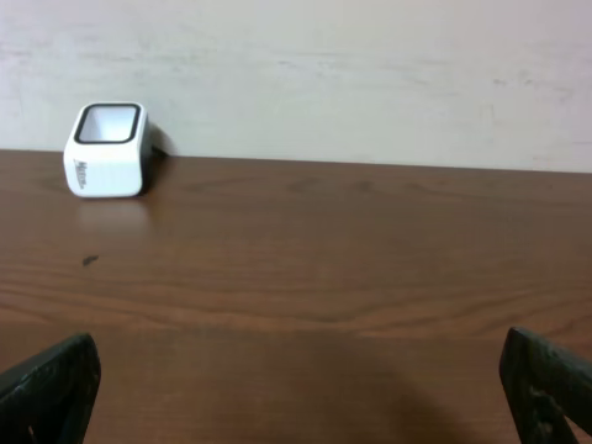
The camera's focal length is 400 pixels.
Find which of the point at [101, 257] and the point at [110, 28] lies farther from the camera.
The point at [110, 28] lies farther out.

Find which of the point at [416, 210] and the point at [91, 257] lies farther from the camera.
The point at [416, 210] lies farther out.

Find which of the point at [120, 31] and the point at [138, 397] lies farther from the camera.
The point at [120, 31] lies farther out.

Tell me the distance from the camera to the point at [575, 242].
449 millimeters.

